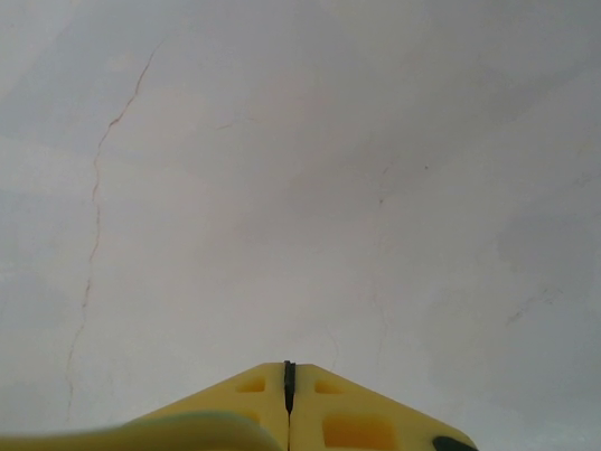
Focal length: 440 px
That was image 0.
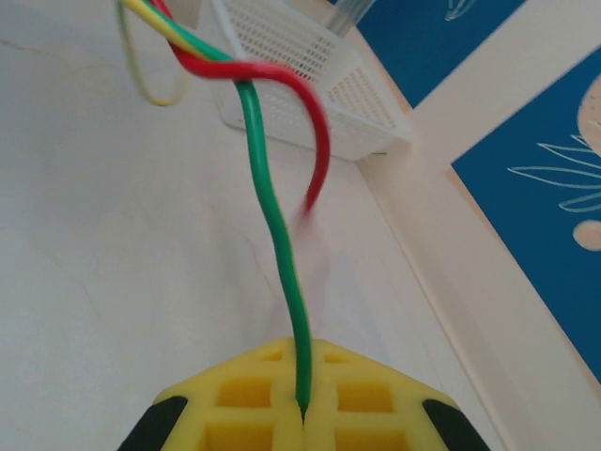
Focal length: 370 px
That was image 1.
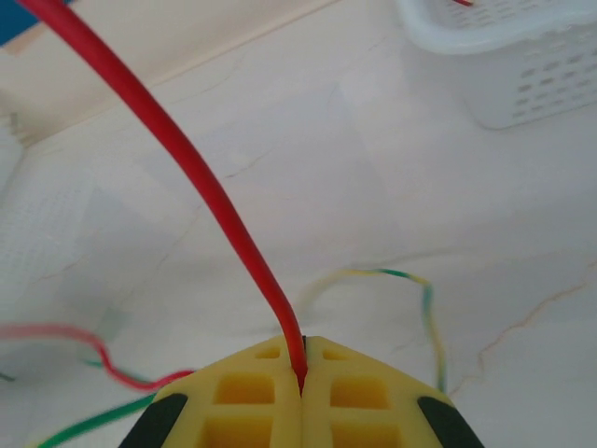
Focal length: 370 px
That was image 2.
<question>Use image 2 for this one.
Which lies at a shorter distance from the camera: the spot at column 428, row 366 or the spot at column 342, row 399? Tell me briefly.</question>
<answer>Looks like the spot at column 342, row 399.</answer>
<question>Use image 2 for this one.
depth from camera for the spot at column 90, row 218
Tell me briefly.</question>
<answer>Estimated at 0.422 m.</answer>
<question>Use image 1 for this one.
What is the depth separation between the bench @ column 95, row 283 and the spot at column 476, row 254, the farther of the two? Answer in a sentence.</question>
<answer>The spot at column 476, row 254 is 0.260 m farther back.</answer>
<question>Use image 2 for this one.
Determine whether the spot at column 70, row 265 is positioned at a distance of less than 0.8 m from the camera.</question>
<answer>Yes</answer>
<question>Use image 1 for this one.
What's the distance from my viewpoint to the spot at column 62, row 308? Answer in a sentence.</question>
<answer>The camera is 0.247 m from the spot at column 62, row 308.</answer>
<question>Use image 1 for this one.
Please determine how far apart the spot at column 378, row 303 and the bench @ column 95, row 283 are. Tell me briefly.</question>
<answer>Close to 0.325 m.</answer>
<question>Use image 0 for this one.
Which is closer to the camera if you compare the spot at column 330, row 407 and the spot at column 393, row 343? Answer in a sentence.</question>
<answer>That's the spot at column 330, row 407.</answer>
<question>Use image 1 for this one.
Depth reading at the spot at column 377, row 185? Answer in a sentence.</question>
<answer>Its depth is about 0.664 m.</answer>
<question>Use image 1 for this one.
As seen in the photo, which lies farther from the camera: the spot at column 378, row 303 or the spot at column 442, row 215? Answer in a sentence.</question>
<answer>The spot at column 442, row 215 is further.</answer>
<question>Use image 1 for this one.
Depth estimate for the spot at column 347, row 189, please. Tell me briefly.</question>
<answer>Roughly 0.593 m.</answer>
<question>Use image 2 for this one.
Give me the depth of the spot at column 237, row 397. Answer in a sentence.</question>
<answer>Its depth is about 0.073 m.</answer>
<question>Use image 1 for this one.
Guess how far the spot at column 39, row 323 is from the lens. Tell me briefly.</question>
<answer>Roughly 0.234 m from the viewpoint.</answer>
